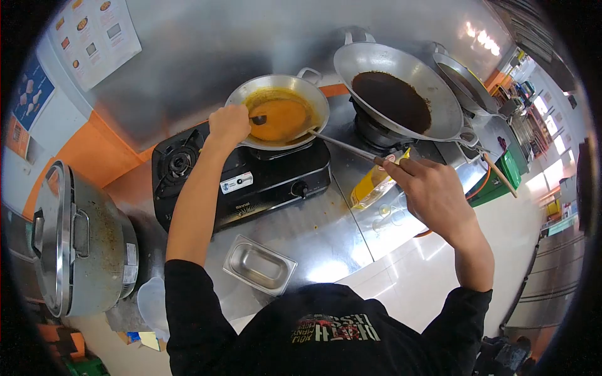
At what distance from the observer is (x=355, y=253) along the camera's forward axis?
0.57 metres

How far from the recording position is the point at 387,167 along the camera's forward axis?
267 mm

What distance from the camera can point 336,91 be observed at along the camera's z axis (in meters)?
0.92

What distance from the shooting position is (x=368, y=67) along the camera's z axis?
2.052ft

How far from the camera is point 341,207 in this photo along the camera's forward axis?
2.057 feet

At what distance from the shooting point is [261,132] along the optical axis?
0.53 m

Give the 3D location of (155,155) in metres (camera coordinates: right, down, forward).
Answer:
(-0.489, -0.109, 0.518)

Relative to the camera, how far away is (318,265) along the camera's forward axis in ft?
1.83

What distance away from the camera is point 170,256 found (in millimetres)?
227

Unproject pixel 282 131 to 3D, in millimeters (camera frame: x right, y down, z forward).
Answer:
(-47, -162, 538)

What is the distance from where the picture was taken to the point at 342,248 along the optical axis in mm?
573

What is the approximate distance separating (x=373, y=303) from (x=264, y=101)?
2.199ft

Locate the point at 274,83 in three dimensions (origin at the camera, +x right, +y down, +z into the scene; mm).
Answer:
(-80, -342, 567)
